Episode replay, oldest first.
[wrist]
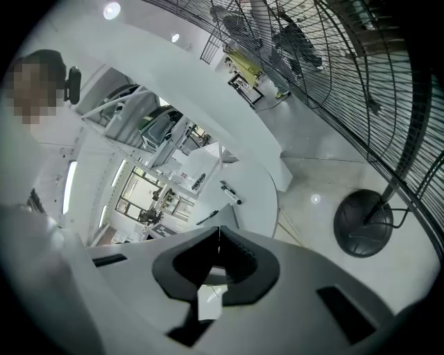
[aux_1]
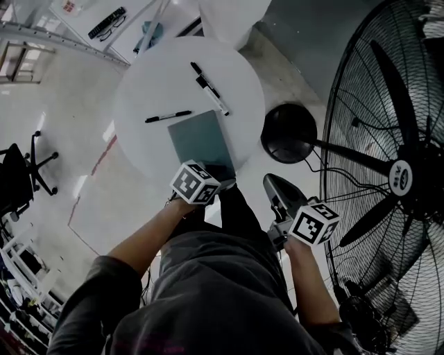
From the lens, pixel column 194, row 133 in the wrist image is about 136.5 in away.
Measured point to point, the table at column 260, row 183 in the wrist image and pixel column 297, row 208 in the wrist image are 27.1 in apart.
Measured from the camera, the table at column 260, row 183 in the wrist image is 12.2 in away.
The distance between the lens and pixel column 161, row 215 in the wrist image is 158.7 in.
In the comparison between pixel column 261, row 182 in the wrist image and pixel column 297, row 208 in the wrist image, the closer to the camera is pixel column 261, row 182 in the wrist image.
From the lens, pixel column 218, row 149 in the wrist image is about 40.1 in away.
